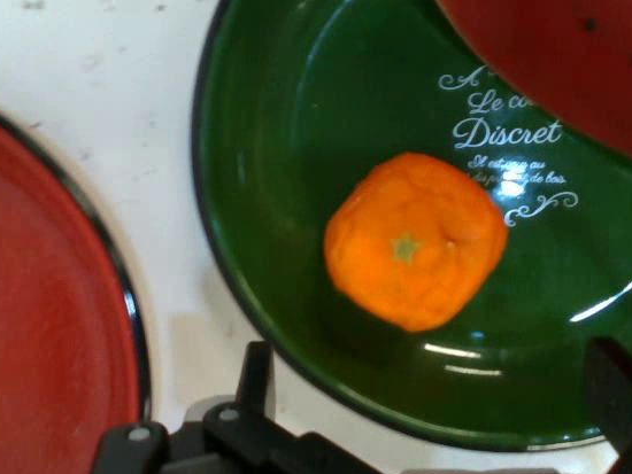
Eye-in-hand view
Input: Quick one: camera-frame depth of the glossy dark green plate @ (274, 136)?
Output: ~27.2 cm
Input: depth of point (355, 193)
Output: ~24.5 cm
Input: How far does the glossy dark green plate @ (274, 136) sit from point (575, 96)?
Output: ~10.9 cm
